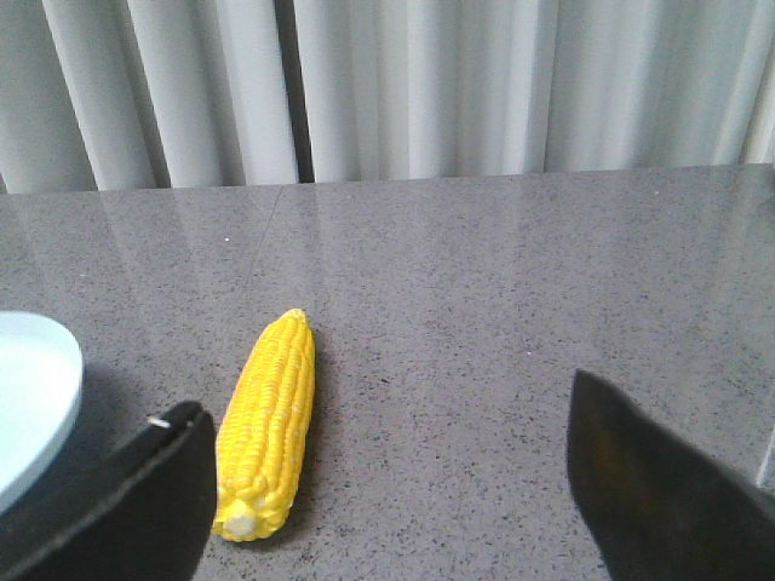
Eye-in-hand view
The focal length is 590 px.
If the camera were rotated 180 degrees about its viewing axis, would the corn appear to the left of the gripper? No.
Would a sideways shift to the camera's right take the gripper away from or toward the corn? Away from.
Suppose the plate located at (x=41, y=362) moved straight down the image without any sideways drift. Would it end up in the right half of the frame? No.
